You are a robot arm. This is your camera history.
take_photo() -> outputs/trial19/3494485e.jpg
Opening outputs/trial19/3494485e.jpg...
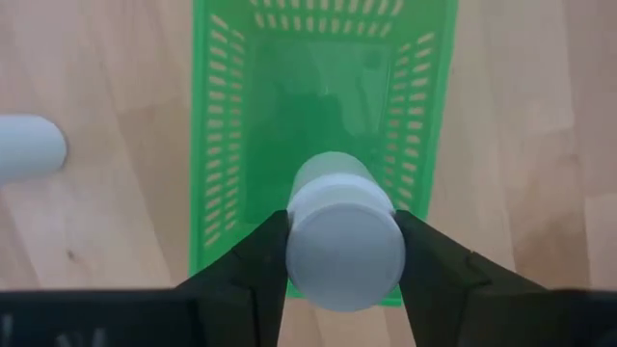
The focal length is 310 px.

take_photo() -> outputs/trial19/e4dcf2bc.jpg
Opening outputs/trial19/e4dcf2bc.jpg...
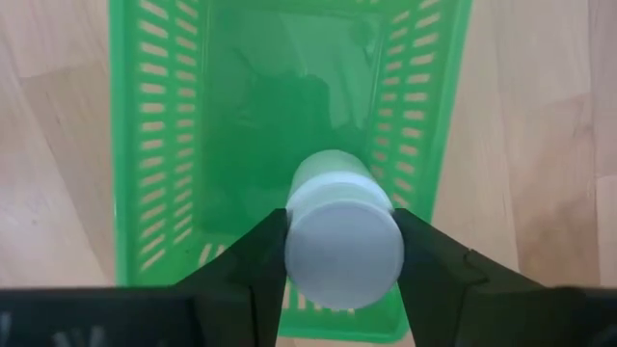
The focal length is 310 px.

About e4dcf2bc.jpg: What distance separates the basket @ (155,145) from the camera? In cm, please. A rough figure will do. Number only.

13

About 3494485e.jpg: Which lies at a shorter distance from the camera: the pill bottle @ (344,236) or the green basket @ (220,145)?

pill bottle

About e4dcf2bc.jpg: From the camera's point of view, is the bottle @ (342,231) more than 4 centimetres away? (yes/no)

Yes.

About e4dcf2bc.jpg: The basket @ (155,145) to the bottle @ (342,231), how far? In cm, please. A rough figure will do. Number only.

9

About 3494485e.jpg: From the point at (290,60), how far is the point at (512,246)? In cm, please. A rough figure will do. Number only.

19

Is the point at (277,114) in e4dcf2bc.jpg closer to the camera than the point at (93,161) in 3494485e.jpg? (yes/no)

Yes.

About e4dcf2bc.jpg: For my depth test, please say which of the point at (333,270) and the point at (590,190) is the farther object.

point at (590,190)

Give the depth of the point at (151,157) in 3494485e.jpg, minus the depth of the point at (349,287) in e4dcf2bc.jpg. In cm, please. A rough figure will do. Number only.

12

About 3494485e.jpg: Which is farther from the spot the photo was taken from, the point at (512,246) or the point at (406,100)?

point at (512,246)

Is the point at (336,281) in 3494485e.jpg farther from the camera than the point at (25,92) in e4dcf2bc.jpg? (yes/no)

No.

